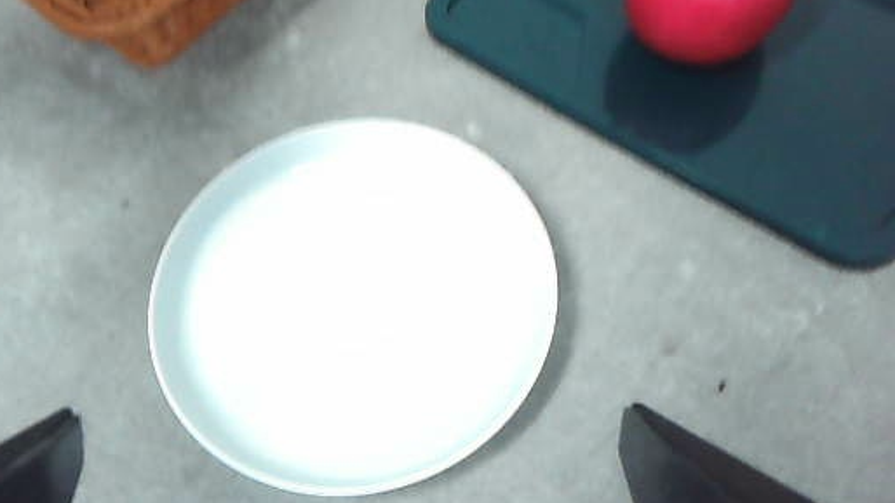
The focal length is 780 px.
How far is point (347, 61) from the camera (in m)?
0.447
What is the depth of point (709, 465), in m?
0.099
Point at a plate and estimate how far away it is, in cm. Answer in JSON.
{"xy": [356, 298], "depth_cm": 36.8}
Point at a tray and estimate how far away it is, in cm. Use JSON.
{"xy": [784, 131], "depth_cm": 37.6}
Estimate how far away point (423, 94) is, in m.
0.427
